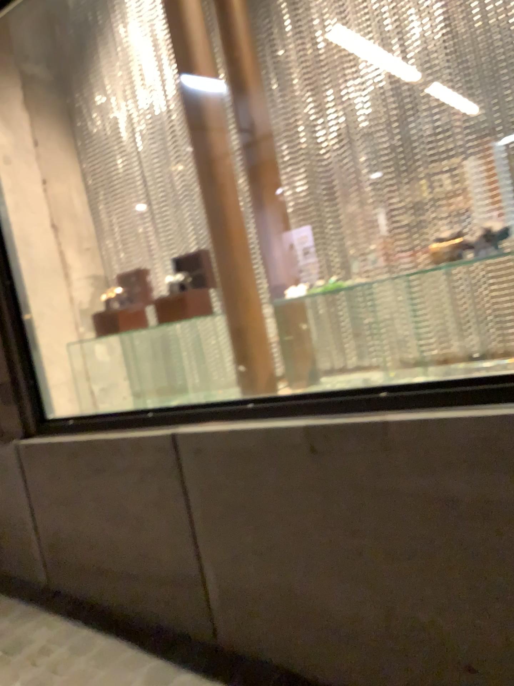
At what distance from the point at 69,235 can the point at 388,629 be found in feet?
6.40

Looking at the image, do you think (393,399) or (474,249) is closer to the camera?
(393,399)

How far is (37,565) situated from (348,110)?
204 cm

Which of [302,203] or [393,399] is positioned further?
[302,203]

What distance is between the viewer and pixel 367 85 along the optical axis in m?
1.89

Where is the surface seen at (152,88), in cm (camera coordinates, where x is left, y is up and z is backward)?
(42, 101, -235)

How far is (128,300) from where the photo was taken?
2.33 metres

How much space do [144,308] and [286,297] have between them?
2.24 feet

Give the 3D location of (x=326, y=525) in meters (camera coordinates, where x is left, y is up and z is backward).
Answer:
(-0.18, -0.49, -1.50)

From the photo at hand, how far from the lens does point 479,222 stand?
1.75 meters

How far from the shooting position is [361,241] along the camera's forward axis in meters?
2.00

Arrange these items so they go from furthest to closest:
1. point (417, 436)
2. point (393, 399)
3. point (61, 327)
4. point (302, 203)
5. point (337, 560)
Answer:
1. point (61, 327)
2. point (302, 203)
3. point (337, 560)
4. point (393, 399)
5. point (417, 436)

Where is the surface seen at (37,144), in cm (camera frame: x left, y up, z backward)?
(92, 80, -243)

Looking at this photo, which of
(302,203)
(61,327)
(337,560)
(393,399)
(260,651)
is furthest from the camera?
(61,327)

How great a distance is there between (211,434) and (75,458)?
64 centimetres

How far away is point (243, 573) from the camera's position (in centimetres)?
169

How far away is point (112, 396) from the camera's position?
262 centimetres

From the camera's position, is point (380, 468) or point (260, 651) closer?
point (380, 468)

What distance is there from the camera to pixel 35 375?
222 cm

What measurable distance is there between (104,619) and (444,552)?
1215 millimetres

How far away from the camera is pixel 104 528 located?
2.00 metres

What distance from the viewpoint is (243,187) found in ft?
5.76

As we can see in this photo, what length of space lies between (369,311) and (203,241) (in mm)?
747
